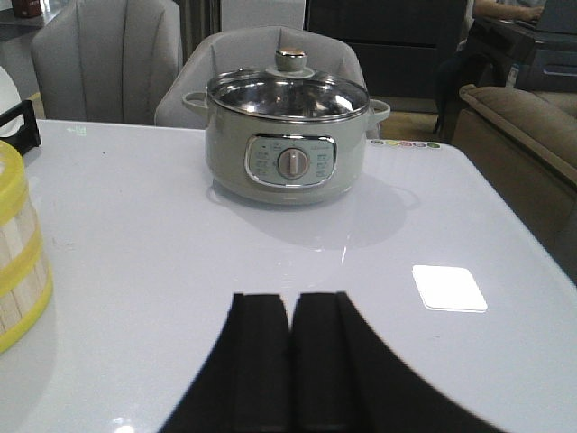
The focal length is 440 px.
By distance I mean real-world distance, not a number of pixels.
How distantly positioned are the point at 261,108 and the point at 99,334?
323mm

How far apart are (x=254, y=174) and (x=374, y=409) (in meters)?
0.52

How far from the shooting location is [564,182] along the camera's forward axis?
112.8 cm

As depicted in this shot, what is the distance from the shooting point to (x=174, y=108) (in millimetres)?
927

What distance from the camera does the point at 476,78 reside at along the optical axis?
203.5 centimetres

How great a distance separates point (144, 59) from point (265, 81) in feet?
2.98

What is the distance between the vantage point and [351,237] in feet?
1.94

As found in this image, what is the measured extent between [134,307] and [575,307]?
0.48m

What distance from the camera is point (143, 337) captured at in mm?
420

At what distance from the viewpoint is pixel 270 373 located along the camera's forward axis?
0.09m

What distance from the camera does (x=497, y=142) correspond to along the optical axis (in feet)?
4.74

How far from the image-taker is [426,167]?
804mm

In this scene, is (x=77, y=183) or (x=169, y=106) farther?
(x=169, y=106)

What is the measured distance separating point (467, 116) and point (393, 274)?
51.36 inches

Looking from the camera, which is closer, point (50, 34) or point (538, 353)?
point (538, 353)

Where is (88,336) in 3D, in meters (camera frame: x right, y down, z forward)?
(-0.184, 0.121, 0.419)

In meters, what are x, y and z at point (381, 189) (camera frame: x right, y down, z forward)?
(0.155, -0.026, 0.716)

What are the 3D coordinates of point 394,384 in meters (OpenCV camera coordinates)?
(0.019, 0.031, 0.078)

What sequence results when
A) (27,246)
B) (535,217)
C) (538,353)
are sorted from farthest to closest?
1. (535,217)
2. (538,353)
3. (27,246)

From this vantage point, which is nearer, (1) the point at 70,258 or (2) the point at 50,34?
(1) the point at 70,258

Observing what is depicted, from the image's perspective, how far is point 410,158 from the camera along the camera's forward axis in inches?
32.89

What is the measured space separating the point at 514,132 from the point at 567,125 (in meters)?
0.15

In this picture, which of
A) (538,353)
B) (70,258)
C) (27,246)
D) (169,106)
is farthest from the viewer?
(169,106)
